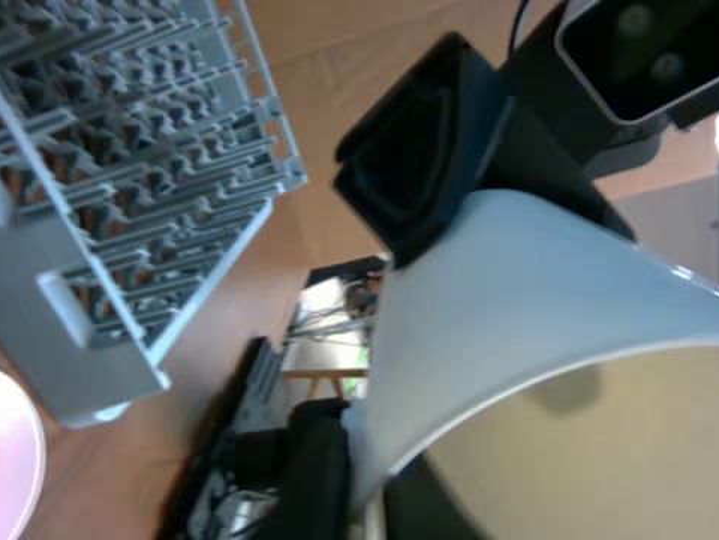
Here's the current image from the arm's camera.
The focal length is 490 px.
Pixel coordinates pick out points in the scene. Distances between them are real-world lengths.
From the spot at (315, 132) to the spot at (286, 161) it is 6.5in.
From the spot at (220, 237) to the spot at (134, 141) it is 5.5in.
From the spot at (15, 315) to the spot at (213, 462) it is 10.6in.
